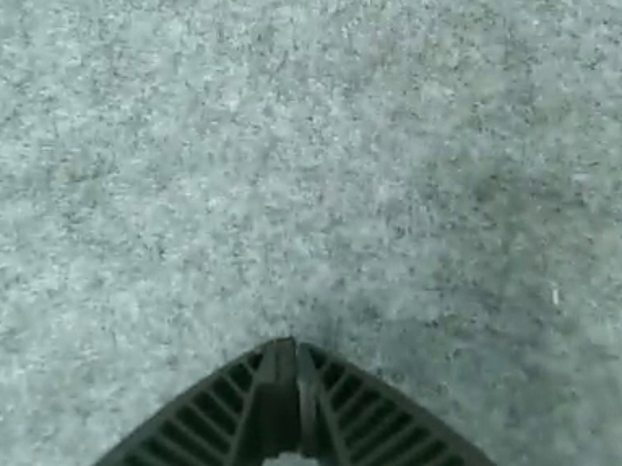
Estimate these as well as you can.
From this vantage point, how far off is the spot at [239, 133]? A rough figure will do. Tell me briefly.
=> 17 centimetres or so.
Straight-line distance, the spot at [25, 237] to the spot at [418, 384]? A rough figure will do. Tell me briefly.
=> approx 9 centimetres
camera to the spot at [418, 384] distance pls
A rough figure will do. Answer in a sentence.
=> I'd estimate 16 centimetres.
